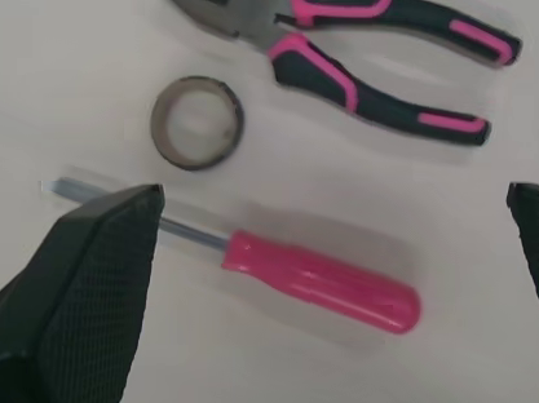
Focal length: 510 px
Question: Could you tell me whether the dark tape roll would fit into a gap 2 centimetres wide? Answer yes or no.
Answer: no

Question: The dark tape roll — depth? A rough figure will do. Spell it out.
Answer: twenty-two centimetres

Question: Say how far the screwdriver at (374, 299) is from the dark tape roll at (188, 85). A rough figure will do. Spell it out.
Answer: twelve centimetres

